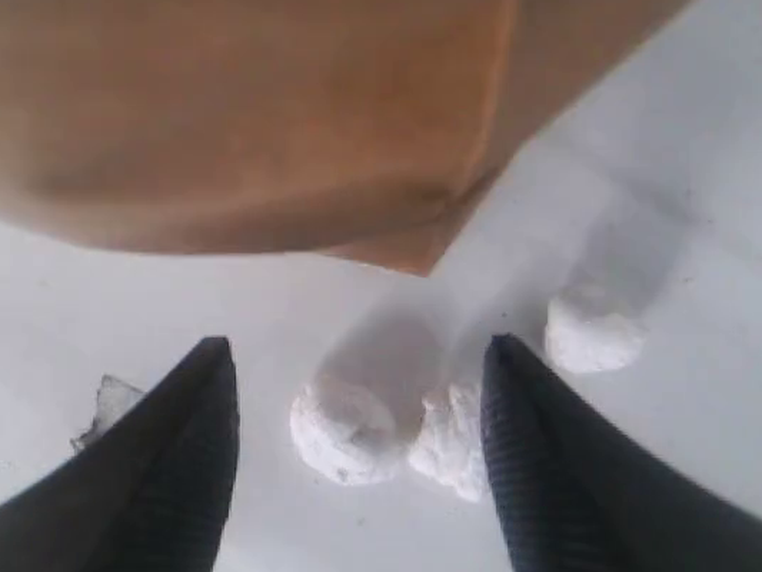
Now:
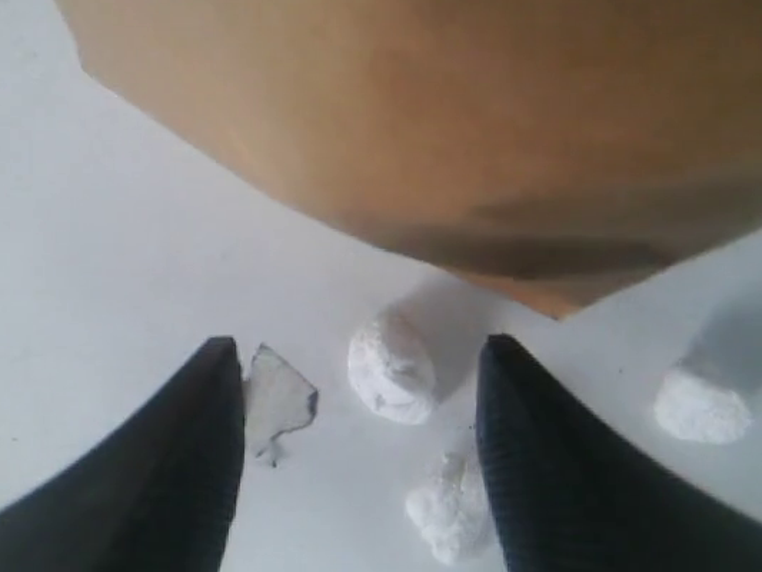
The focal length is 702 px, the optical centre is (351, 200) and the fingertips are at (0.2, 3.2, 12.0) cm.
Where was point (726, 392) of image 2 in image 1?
[611, 316]
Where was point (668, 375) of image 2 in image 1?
[551, 310]
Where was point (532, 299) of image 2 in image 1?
[394, 261]
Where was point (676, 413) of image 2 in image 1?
[568, 348]
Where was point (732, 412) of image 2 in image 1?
[621, 335]
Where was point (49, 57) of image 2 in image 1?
out of view
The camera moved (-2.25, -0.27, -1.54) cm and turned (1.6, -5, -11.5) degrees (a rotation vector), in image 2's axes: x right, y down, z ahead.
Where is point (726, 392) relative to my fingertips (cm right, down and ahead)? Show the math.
In image 1: (611, 316)
Lens distortion: small
With the camera's turn undone = (611, 316) rotated by (-1.6, 5, 11.5) degrees = (653, 399)
Shift in x = 653 - 726 = -73 px
Pixels from centre = 653 - 351 = 302 px
Depth = (focal length × move right - pixels from centre × move ahead) / shift = (702 × (-2.25) - 302 × (-1.54)) / (-73) = (-1579.5 - (-465.08)) / (-73) = -1114.42 / (-73) = 15.3 cm
Right of the camera = (x - centre x) × depth / focal length = (726 - 351) × 15.3 / 702 = 8.2 cm
Down from the camera = (y - centre y) × depth / focal length = (392 - 200) × 15.3 / 702 = 4.2 cm
Offset = (right, down, depth) - fingertips = (8.2, 4.2, 15.3) - (0.2, 3.2, 12.0) = (8.0, 1.0, 3.3) cm
Between the fingers? no
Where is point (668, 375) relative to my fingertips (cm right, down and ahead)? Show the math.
In image 1: (551, 310)
Lens distortion: small
With the camera's turn undone = (551, 310) rotated by (-1.6, 5, 11.5) degrees = (591, 379)
Shift in x = 591 - 668 = -77 px
Pixels from centre = 591 - 351 = 240 px
Depth = (focal length × move right - pixels from centre × move ahead) / shift = (702 × (-2.25) - 240 × (-1.54)) / (-77) = (-1579.5 - (-369.6)) / (-77) = -1209.9 / (-77) = 15.7 cm
Right of the camera = (x - centre x) × depth / focal length = (668 - 351) × 15.7 / 702 = 7.1 cm
Down from the camera = (y - centre y) × depth / focal length = (375 - 200) × 15.7 / 702 = 3.9 cm
Offset = (right, down, depth) - fingertips = (7.1, 3.9, 15.7) - (0.2, 3.2, 12.0) = (6.9, 0.7, 3.7) cm
Between the fingers? no
